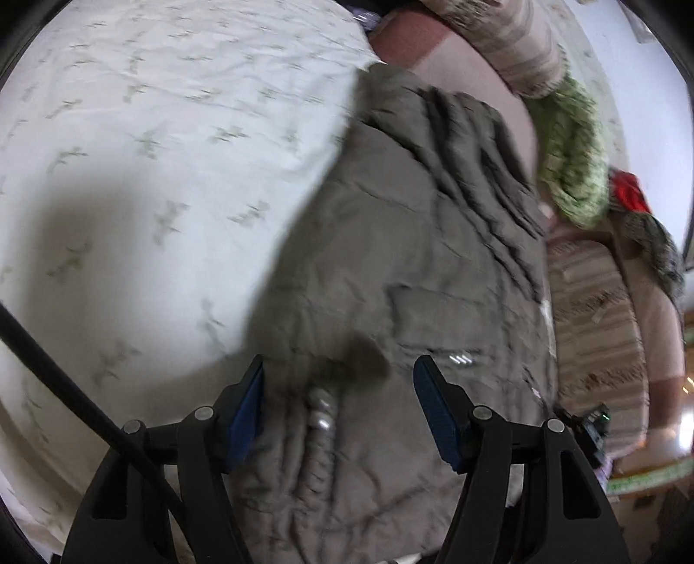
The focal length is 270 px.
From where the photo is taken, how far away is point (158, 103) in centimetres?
10.5

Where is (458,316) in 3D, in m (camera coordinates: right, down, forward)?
(0.089, 0.021, 0.198)

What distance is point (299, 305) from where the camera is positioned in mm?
124

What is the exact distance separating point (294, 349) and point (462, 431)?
8.1 cm

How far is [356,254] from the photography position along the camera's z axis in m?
0.153

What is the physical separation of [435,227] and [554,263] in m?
0.841

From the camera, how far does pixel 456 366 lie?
0.598ft

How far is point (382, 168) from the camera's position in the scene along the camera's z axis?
192 mm

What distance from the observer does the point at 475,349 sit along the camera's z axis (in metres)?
0.203

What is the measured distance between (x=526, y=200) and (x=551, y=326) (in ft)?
1.788

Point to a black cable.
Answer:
(57, 369)

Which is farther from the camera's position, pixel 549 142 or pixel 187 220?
pixel 549 142

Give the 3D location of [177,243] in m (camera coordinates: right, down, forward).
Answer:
(-0.079, -0.022, 0.106)

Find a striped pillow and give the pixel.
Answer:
[599, 326]

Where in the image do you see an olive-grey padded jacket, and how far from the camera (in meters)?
(391, 260), 0.168 meters

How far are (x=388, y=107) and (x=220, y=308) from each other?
233 mm

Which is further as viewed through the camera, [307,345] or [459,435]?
[307,345]

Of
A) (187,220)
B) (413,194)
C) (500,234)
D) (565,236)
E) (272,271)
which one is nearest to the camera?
(187,220)

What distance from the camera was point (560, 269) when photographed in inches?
27.85

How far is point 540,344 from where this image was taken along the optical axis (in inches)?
14.83

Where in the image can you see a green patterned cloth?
[573,152]
